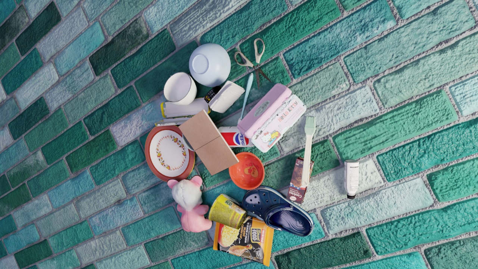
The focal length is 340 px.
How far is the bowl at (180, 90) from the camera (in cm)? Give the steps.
Edge pixels: (163, 88), (196, 88)
Physical size ≈ 11.7 cm
Size in the image = 196 - 163 = 33 px
Distance = focal length * physical size / size in the image = 340 * 11.7 / 33 = 120.5 cm
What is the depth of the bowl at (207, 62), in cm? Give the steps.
Edge pixels: (209, 43), (210, 87)
Physical size ≈ 14.9 cm
Size in the image = sqrt((210 - 209)^2 + (87 - 43)^2) = 44 px
Distance = focal length * physical size / size in the image = 340 * 14.9 / 44 = 115.1 cm
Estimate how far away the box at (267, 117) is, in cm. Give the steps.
Edge pixels: (296, 95), (251, 141)
Physical size ≈ 20.2 cm
Size in the image = sqrt((296 - 251)^2 + (141 - 95)^2) = 64 px
Distance = focal length * physical size / size in the image = 340 * 20.2 / 64 = 107.3 cm
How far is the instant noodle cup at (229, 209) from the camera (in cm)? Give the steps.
Edge pixels: (211, 205), (245, 218)
Physical size ≈ 12.5 cm
Size in the image = sqrt((245 - 211)^2 + (218 - 205)^2) = 36 px
Distance = focal length * physical size / size in the image = 340 * 12.5 / 36 = 118.1 cm
